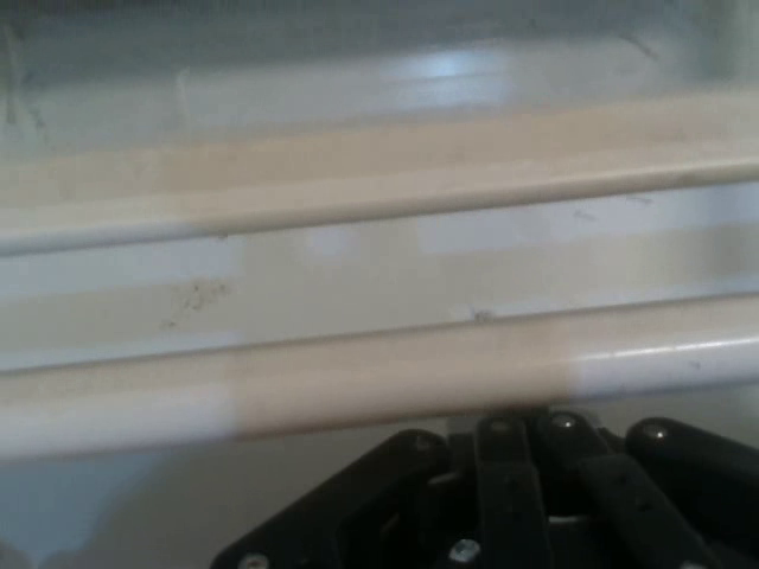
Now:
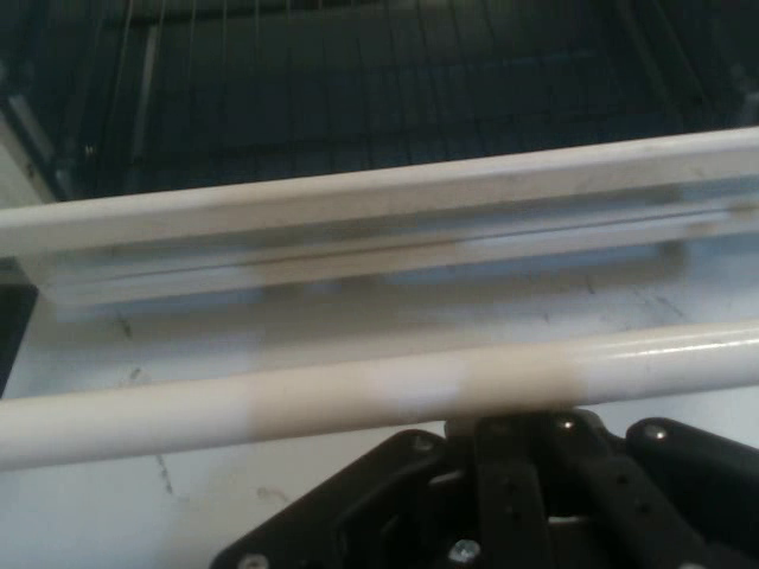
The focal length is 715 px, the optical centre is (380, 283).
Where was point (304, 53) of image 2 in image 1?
out of view
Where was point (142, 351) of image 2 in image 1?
[36, 61]
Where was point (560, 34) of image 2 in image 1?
out of view
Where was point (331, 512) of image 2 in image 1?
on the gripper
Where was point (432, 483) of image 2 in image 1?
moved
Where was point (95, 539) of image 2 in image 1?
out of view
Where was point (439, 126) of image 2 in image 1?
out of view
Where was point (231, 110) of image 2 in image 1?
out of view
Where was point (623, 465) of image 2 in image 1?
on the gripper
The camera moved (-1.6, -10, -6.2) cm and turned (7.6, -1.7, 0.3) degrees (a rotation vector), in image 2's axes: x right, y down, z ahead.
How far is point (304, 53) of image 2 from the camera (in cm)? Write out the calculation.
In image 1: out of view, so can't triangulate
Depth by eye ≈ 55.6 cm
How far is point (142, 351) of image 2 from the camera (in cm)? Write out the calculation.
In image 1: (36, 61)
Lens distortion: small
Corrected for the turn = (36, 61) rotated by (-7.6, 1.7, -0.3) degrees = (71, 165)
Parallax in y = 165 - 351 = -186 px
Pixels from centre = 165 - 283 = -118 px
Depth = (focal length × move down - pixels from centre × move ahead) / parallax = (715 × (-10) - (-118) × (-6.2)) / (-186) = (-7150 - 731.6) / (-186) = -7881.6 / (-186) = 42.4 cm
